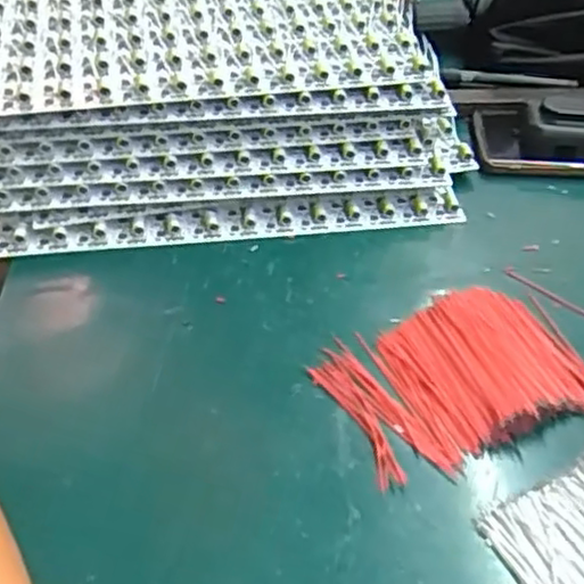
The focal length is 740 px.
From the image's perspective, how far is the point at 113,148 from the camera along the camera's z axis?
0.469 m

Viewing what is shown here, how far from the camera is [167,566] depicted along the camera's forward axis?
316 millimetres

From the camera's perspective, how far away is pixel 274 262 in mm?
455

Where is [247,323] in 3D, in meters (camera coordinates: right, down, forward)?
(-0.024, 0.018, 0.416)

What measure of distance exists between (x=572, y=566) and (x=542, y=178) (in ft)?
0.952

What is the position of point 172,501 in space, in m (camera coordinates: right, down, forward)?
(-0.052, 0.093, 0.338)

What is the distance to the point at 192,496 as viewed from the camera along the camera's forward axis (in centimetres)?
33.9

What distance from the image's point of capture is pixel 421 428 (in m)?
0.360

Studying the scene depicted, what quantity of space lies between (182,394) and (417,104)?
0.244 meters

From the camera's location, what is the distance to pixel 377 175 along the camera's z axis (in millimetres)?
480

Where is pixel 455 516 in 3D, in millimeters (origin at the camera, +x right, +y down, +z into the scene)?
(73, 100, 328)

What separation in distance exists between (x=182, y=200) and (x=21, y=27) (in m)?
0.181

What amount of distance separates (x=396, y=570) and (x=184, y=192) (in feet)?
0.867

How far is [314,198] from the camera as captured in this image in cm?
47.8

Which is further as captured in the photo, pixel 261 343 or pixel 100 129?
pixel 100 129

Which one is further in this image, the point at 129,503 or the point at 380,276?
the point at 380,276

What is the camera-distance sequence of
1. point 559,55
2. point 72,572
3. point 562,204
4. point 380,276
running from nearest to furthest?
point 72,572, point 380,276, point 562,204, point 559,55

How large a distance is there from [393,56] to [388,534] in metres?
0.323

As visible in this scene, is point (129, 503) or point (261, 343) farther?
point (261, 343)

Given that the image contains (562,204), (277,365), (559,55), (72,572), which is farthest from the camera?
(559,55)

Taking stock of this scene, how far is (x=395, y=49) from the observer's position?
50.8 centimetres

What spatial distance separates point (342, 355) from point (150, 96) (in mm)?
203

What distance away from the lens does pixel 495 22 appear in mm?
590
